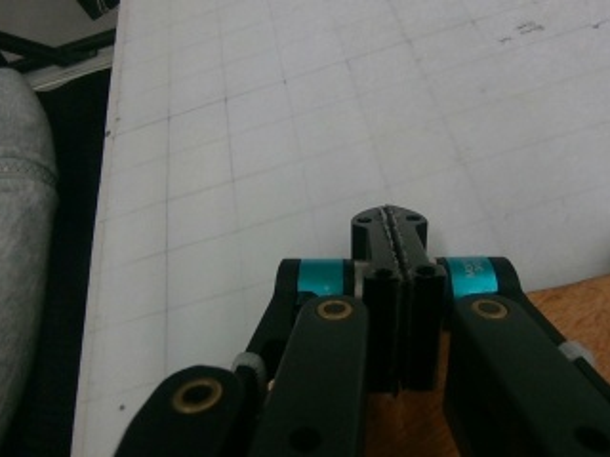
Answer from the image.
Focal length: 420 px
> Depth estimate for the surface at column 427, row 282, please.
Roughly 6.9 cm from the viewpoint.
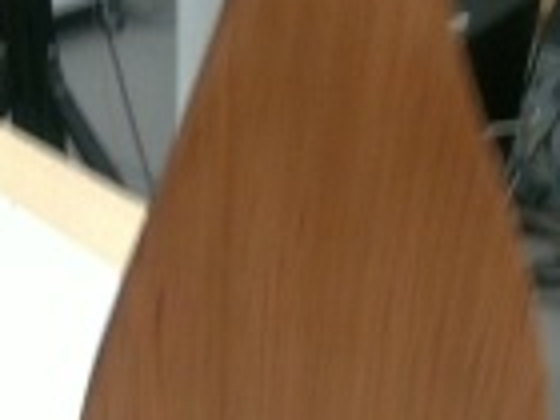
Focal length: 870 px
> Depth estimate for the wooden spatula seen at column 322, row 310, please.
Roughly 11.3 cm from the viewpoint.
